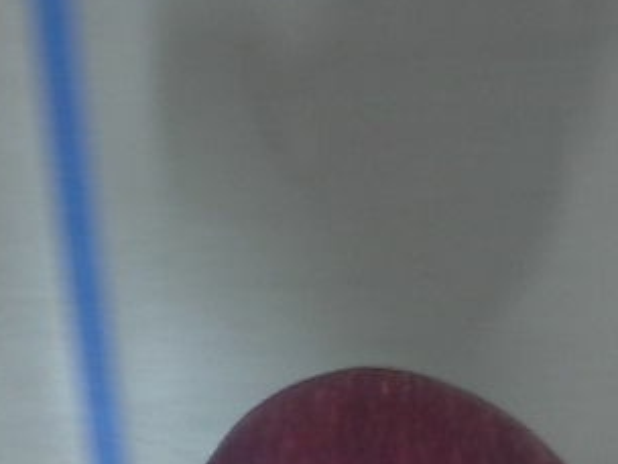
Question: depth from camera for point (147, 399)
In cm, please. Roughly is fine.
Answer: 26

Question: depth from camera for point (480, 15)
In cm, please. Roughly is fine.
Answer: 23

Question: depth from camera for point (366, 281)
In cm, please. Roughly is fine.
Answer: 26

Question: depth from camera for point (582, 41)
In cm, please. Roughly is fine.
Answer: 24

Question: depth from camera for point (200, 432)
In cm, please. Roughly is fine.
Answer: 27

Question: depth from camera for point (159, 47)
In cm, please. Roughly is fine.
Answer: 23

